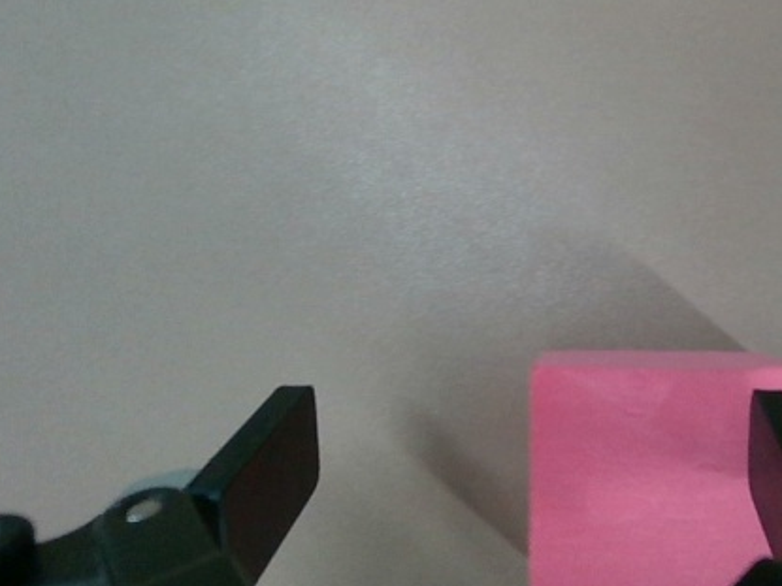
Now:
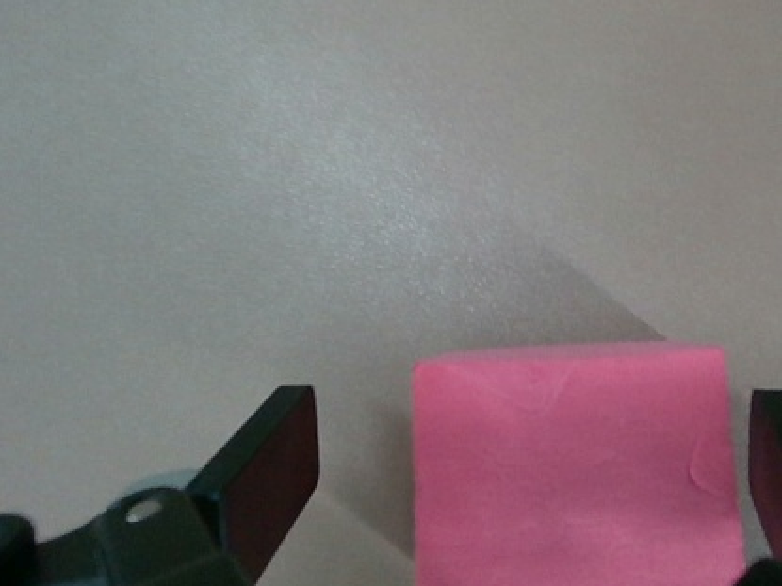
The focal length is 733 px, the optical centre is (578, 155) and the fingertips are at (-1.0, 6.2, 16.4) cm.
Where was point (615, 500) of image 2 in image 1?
[711, 500]
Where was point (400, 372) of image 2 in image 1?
[499, 367]
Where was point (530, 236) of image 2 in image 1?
[621, 247]
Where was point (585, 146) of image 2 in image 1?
[675, 164]
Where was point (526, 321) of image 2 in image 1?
[616, 326]
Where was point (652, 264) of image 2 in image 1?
[736, 279]
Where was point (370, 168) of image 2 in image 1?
[476, 177]
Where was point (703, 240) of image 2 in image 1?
out of view
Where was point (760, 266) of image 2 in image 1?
out of view
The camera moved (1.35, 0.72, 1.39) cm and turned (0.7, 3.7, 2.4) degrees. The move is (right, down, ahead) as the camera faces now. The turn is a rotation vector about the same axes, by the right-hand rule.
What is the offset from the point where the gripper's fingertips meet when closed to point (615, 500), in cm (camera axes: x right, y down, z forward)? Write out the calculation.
In image 1: (711, 500)
Lens distortion: small
Without the rotation = (711, 500) rotated by (-0.7, -3.7, -2.4) degrees = (678, 503)
Parallax in x = 678 - 615 = 63 px
Pixels from centre = 678 - 578 = 100 px
Depth = (focal length * move right - pixels from centre * move ahead) / parallax = (733 * 1.35 - 100 * 1.39) / 63 = (989.55 - 139) / 63 = 850.55 / 63 = 13.5 cm
Right of the camera = (x - centre x) * depth / focal length = (615 - 578) * 13.5 / 733 = 0.7 cm
Down from the camera = (y - centre y) * depth / focal length = (500 - 155) * 13.5 / 733 = 6.4 cm
From the fingertips = (right, down, depth) - fingertips = (0.7, 6.4, 13.5) - (-1.0, 6.2, 16.4) = (1.7, 0.2, -2.9) cm
Between the fingers? maybe
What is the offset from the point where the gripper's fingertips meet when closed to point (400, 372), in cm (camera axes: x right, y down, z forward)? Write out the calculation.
In image 1: (499, 367)
Lens distortion: small
Without the rotation = (499, 367) rotated by (-0.7, -3.7, -2.4) degrees = (460, 383)
Parallax in x = 460 - 400 = 60 px
Pixels from centre = 460 - 578 = -118 px
Depth = (focal length * move right - pixels from centre * move ahead) / parallax = (733 * 1.35 - (-118) * 1.39) / 60 = (989.55 - (-164.02)) / 60 = 1153.57 / 60 = 19.2 cm
Right of the camera = (x - centre x) * depth / focal length = (400 - 578) * 19.2 / 733 = -4.7 cm
Down from the camera = (y - centre y) * depth / focal length = (372 - 155) * 19.2 / 733 = 5.7 cm
From the fingertips = (right, down, depth) - fingertips = (-4.7, 5.7, 19.2) - (-1.0, 6.2, 16.4) = (-3.7, -0.5, 2.8) cm
Between the fingers? no
